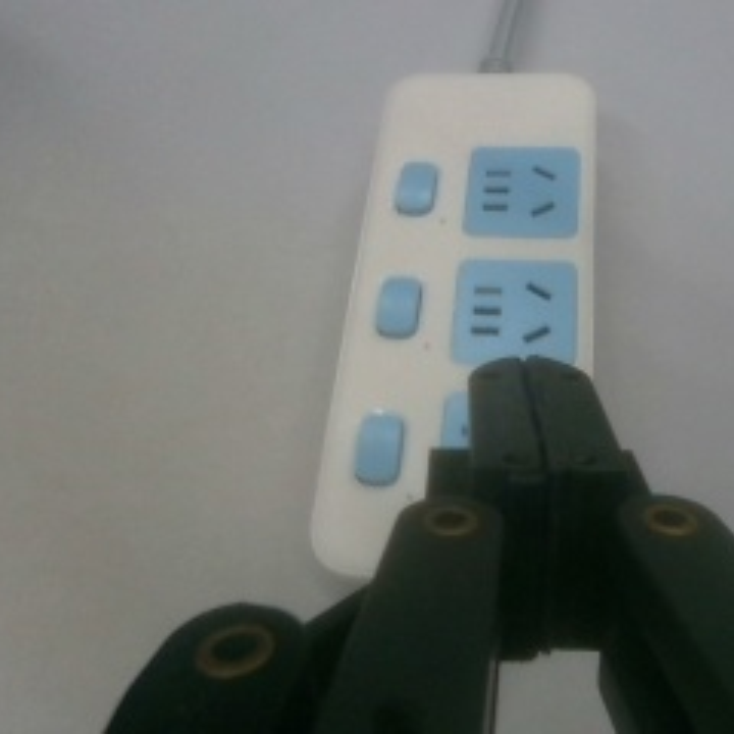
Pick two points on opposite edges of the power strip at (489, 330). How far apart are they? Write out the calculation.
Physical span ≈ 7.0 cm
Edges: (351, 306), (592, 349)
Apparent span = √((592 - 351)² + (349 - 306)²) = 245 px
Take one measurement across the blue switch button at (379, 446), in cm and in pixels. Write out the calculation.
Physical span ≈ 1.9 cm
Edges: (379, 414), (379, 484)
Apparent span = 484 - 414 = 70 px
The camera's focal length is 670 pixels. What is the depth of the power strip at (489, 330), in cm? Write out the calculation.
Depth = focal length × physical span / apparent span = 670 × 7.0 / 245 = 19.1 cm
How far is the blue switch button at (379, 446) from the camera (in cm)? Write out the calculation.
Depth = focal length × physical span / apparent span = 670 × 1.9 / 70 = 18.2 cm
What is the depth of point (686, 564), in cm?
6.5
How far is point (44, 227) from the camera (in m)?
0.252
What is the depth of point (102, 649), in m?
0.189
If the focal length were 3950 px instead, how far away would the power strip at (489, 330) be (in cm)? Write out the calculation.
Depth = focal length × physical span / apparent span = 3950 × 7.0 / 245 = 112.9 cm
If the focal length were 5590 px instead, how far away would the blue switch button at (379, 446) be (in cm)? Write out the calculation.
Depth = focal length × physical span / apparent span = 5590 × 1.9 / 70 = 151.7 cm
